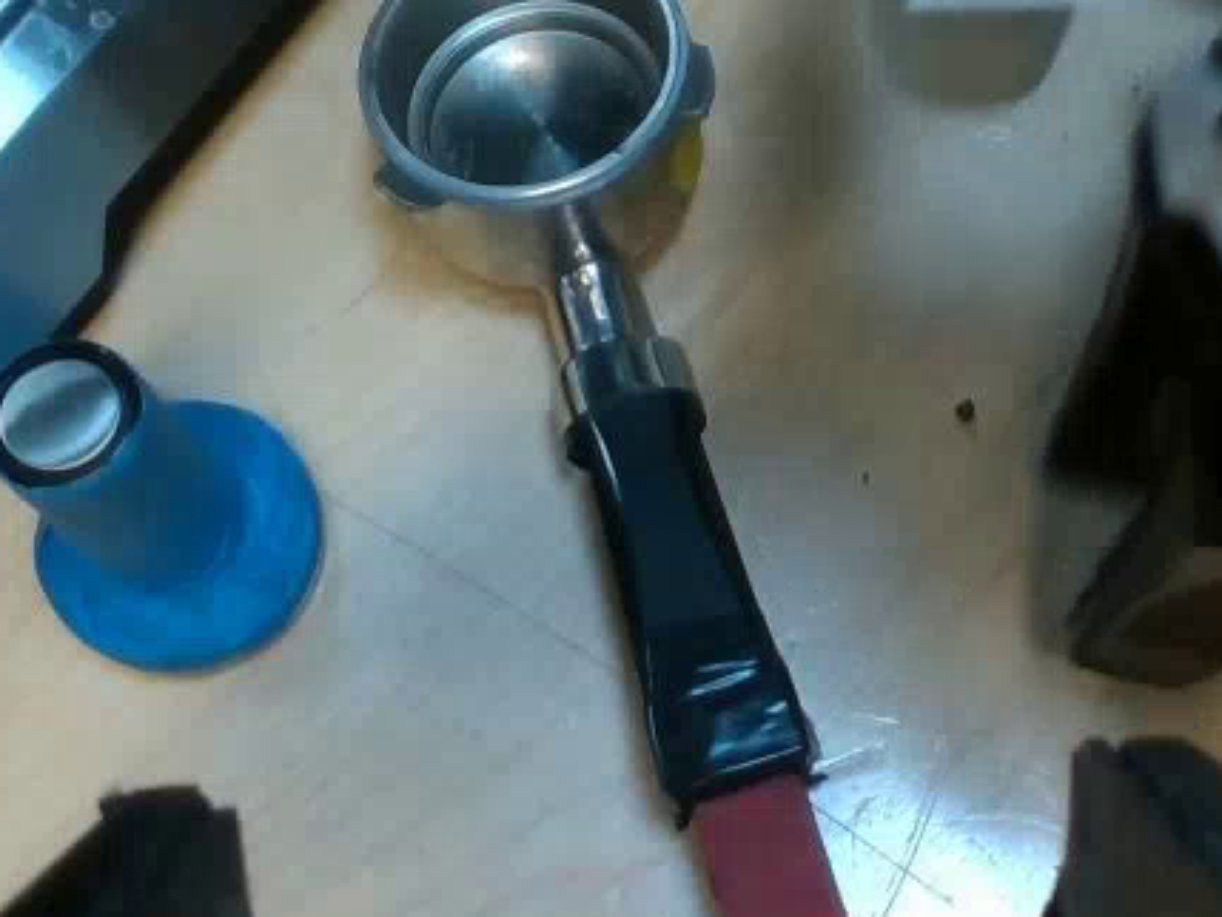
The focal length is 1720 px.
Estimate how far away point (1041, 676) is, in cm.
30.6
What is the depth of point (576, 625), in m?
0.315
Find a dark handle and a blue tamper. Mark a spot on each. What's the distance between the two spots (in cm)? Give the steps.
Dark handle: pixel (724, 713), depth ≈ 27.9 cm
Blue tamper: pixel (180, 514), depth ≈ 28.2 cm
Gap across the image ≈ 9.4 cm
Depth gap = 28.2 − 27.9 = 0.3 cm
Distance = √(gap across the image² + depth gap²) = √(9.4² + 0.3²) = 9.4 cm
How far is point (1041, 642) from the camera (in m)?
0.308
